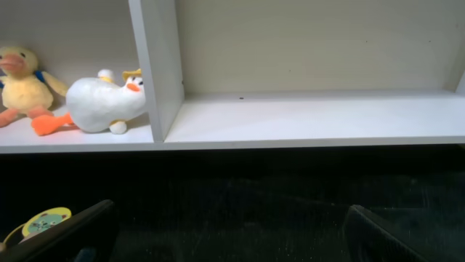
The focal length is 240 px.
For alignment with the yellow plush duck at column 26, row 94, is a rightward move of the end effector required? Answer in JSON.
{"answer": false}
Tell me the sideways distance I'd have to cover to line up with the white plush duck at column 104, row 105. In mm, please. Answer in JSON. Use signs: + is right.
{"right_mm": -175}
if the hand moves 600 mm straight ahead, does it still fall short of the yellow plush duck at column 26, row 94
Answer in JSON.
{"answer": false}
